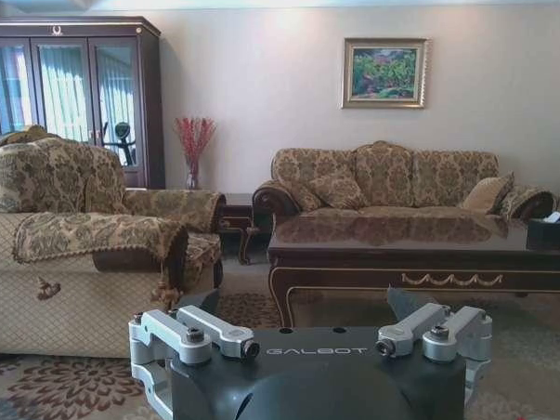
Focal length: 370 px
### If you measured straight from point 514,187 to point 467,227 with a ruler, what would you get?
They're about 3.4 ft apart.

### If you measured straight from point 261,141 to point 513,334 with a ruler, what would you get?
They're about 8.6 ft apart.

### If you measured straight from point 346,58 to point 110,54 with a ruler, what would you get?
They're about 7.0 ft apart.

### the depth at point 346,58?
Looks like 11.4 ft.

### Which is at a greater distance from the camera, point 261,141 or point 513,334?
Point 261,141, I'd say.

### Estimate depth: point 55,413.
4.3 ft.

